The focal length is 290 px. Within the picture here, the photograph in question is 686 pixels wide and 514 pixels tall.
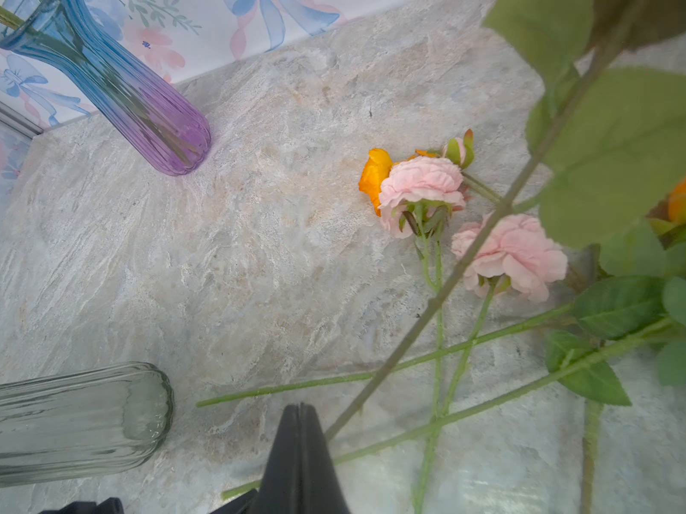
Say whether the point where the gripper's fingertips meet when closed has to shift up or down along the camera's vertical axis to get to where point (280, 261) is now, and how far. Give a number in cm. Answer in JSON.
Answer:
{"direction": "up", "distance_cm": 4.6}

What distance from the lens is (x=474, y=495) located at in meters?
0.24

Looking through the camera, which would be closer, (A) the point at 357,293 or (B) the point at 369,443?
(B) the point at 369,443

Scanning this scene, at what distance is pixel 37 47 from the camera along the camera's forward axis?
0.749ft

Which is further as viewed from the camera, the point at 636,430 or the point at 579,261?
the point at 579,261

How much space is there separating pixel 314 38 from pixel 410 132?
230mm

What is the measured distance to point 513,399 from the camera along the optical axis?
250mm

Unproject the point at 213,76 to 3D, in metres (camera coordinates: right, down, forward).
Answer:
(-0.225, -0.293, 0.468)

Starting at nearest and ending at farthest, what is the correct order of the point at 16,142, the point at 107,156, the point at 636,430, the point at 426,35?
the point at 636,430, the point at 426,35, the point at 107,156, the point at 16,142

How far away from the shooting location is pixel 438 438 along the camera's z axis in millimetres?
251

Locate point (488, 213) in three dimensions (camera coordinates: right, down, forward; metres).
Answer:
(0.134, -0.038, 0.298)

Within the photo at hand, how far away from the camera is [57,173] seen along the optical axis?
1.680ft

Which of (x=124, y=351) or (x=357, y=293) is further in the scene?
(x=124, y=351)

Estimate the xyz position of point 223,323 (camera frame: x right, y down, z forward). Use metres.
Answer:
(-0.145, 0.074, 0.326)

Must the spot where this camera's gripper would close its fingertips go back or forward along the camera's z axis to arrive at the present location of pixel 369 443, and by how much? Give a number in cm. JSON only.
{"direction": "forward", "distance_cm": 16.7}

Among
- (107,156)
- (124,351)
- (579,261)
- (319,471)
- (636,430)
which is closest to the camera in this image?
(319,471)

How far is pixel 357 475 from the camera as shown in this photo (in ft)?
0.21

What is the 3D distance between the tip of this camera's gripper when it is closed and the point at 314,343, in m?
0.21

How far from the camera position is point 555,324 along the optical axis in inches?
10.24

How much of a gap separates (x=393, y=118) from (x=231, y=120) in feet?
0.80

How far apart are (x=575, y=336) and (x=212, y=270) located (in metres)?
0.35

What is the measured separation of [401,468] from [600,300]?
0.19 metres

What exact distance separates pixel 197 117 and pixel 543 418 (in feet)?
1.60

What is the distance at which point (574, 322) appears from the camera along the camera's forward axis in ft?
0.84

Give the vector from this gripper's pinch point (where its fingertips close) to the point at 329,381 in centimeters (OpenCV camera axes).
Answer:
(0.0, 6.4, 18.9)

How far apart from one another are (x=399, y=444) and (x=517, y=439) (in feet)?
0.29

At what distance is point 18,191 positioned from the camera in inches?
21.04
